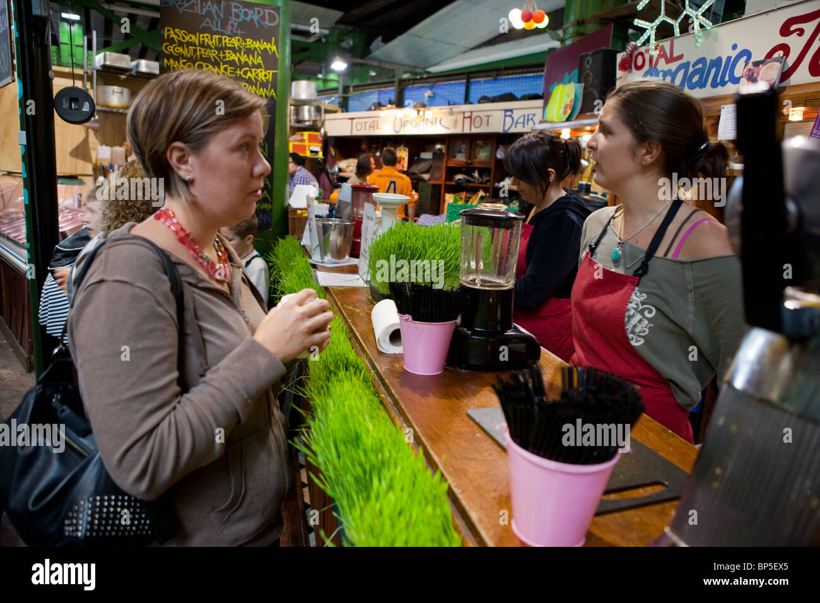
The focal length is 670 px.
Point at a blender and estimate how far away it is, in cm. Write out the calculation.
Location: (491, 294)
Opposite edges: (486, 207), (492, 370)
Span in the image = √((492 - 486)² + (370 - 207)²) = 163 px
Real span ≈ 36.6 cm
Depth = focal length × real span / span in the image = 670 × 36.6 / 163 = 150.4 cm
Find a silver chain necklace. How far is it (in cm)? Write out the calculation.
Location: (634, 234)
Opposite edges: (612, 250), (672, 199)
Span in the image = √((672 - 612)² + (250 - 199)²) = 79 px
Real span ≈ 19.4 cm
Depth = focal length × real span / span in the image = 670 × 19.4 / 79 = 164.5 cm
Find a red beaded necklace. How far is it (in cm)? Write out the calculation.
Location: (194, 247)
Opposite edges: (158, 210), (229, 276)
Span in the image = √((229 - 158)² + (276 - 210)²) = 97 px
Real span ≈ 17.0 cm
Depth = focal length × real span / span in the image = 670 × 17.0 / 97 = 117.4 cm
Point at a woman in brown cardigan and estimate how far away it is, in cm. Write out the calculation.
Location: (216, 324)
Opposite edges: (183, 71), (200, 544)
Span in the image = √((200 - 183)² + (544 - 71)²) = 473 px
Real span ≈ 79.2 cm
Depth = focal length × real span / span in the image = 670 × 79.2 / 473 = 112.2 cm
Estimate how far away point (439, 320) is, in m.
1.374
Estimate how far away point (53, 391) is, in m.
1.114
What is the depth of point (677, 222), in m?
1.542
